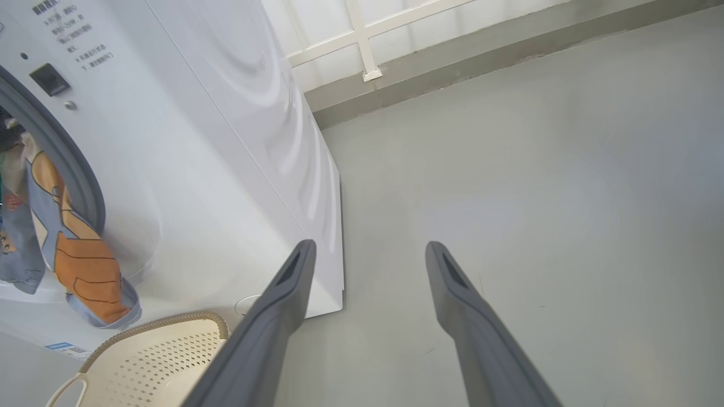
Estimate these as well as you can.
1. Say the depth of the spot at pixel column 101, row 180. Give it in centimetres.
I'd estimate 25.3 centimetres.
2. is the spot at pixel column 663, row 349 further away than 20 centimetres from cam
Yes.
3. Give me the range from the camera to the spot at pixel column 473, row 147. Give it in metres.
0.578 metres or so.
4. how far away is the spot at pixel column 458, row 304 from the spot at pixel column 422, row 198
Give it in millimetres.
Just about 466 millimetres.
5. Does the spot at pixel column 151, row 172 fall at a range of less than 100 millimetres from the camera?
No.
